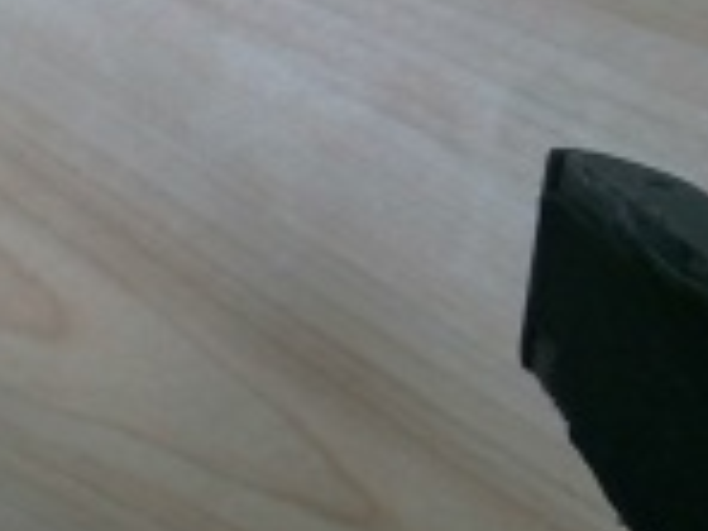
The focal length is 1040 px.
Could you estimate how far the spot at pixel (11, 102) is from the camera?
(A) 137 mm (B) 77 mm
Answer: (A) 137 mm
distance camera the spot at pixel (241, 313)
(A) 142 mm (B) 75 mm
Answer: (A) 142 mm
From where this photo was taken, how far away is the spot at pixel (55, 399)?
(A) 55 mm (B) 87 mm (C) 137 mm (D) 215 mm
Answer: (C) 137 mm
For this image, is the spot at pixel (155, 217) less than 310 mm away from the camera?
(A) No (B) Yes
Answer: (B) Yes
